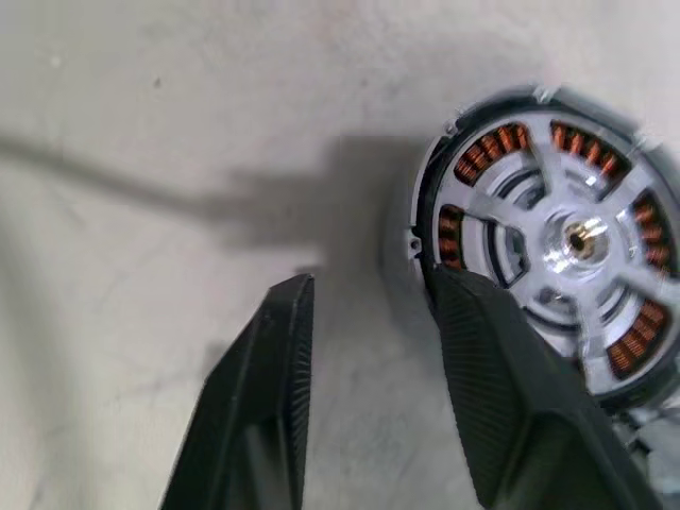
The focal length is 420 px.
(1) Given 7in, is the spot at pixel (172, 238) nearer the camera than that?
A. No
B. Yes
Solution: B
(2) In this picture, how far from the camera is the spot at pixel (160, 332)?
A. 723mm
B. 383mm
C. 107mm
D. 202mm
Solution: C
